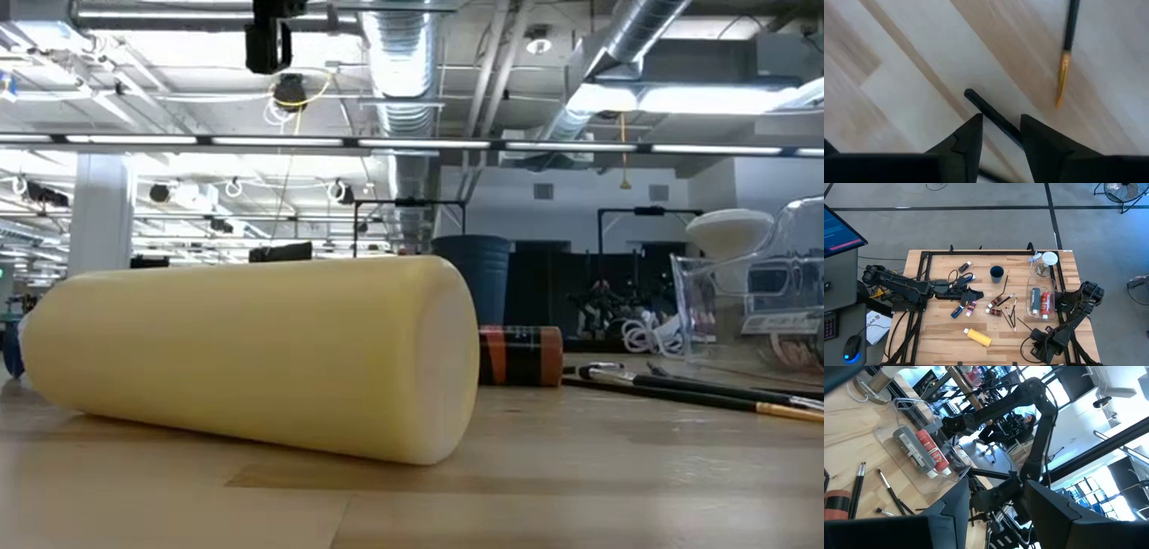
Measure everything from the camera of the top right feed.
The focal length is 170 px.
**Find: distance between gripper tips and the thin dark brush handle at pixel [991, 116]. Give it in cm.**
That's about 0.8 cm.

